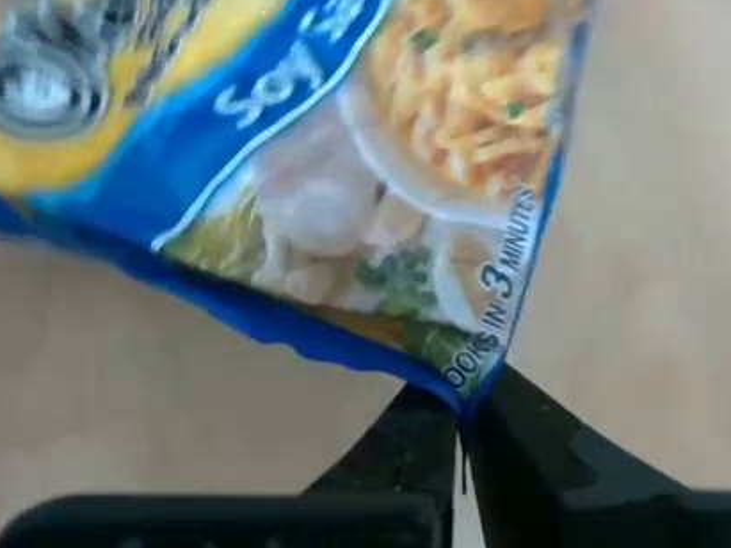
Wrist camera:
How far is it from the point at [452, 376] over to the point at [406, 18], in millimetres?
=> approximately 64 mm
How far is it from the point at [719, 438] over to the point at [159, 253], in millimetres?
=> approximately 143 mm
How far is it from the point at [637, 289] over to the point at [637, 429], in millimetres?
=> approximately 36 mm
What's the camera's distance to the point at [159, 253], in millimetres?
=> approximately 91 mm
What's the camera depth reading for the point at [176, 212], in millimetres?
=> approximately 93 mm
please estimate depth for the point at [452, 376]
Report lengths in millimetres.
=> approximately 91 mm
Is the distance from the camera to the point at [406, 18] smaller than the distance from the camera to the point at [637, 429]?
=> yes
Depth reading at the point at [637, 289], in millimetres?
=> approximately 149 mm
